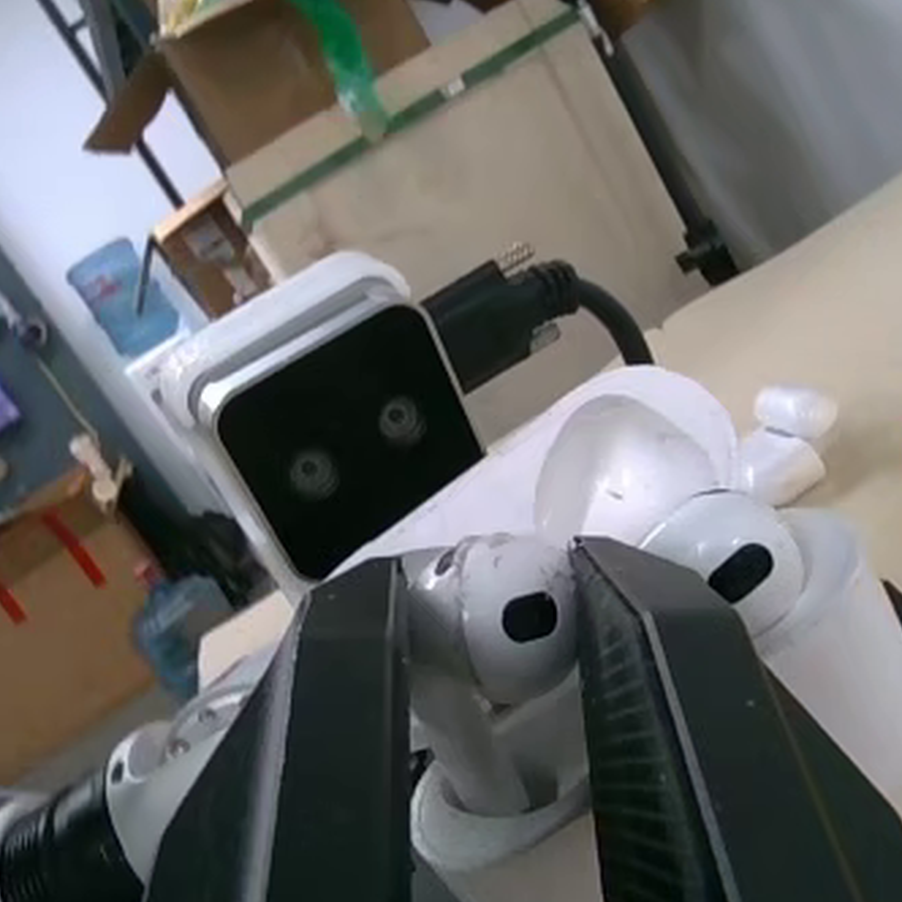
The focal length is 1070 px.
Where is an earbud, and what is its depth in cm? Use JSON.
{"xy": [729, 536], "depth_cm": 10.1}
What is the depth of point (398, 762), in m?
0.067
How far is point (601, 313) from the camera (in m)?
0.218
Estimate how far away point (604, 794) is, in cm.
8.2
